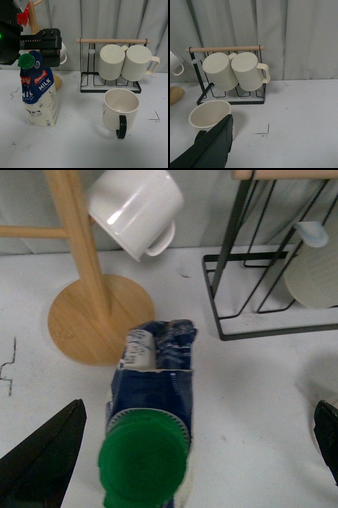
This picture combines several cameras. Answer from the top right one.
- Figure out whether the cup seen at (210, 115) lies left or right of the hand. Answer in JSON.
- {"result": "left"}
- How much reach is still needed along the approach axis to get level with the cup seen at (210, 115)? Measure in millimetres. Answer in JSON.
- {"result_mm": 238}
